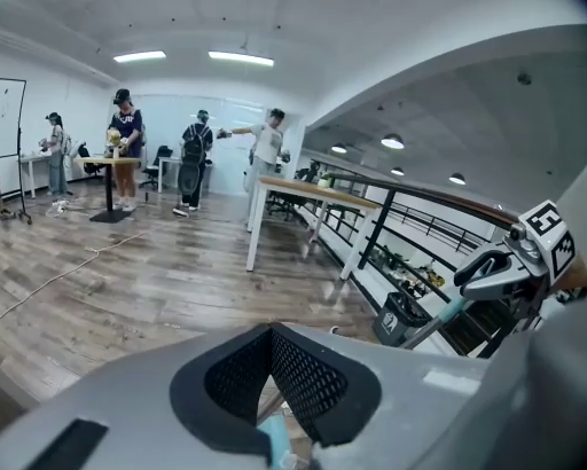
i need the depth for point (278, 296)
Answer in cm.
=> 120.0 centimeters
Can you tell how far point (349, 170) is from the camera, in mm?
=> 7370 millimeters
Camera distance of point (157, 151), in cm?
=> 333.1 centimeters
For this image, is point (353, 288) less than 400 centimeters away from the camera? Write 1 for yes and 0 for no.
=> 1
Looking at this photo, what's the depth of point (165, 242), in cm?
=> 139.6 centimeters
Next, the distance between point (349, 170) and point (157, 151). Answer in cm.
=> 714.4 centimeters
